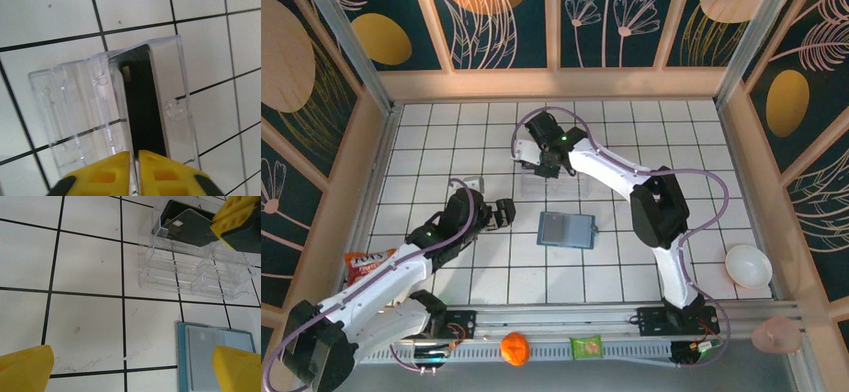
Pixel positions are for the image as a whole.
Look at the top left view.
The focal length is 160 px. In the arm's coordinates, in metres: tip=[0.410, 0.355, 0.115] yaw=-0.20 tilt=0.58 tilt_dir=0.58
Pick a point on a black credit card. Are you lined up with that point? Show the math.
Black credit card: at (143, 114)
Where the gripper would land: (96, 126)
Gap right in the image ≈ 0.009 m
Gap up in the image ≈ 0.025 m
Image right, in the arm's axes = (cos(yaw), sin(yaw)) = (cos(-0.20), sin(-0.20)) = (0.980, -0.199)
Image up, in the arm's axes = (-sin(yaw), cos(yaw)) = (0.199, 0.980)
Move = gap right × image right + gap up × image up = 0.009 × (0.980, -0.199) + 0.025 × (0.199, 0.980) = (0.014, 0.023) m
Goal = tip + move = (0.410, 0.355) + (0.014, 0.023) = (0.424, 0.378) m
Length of the move = √(0.014² + 0.023²) = 0.027 m
Lined up (within 0.02 m)? 0.027 ≥ 0.02, so no
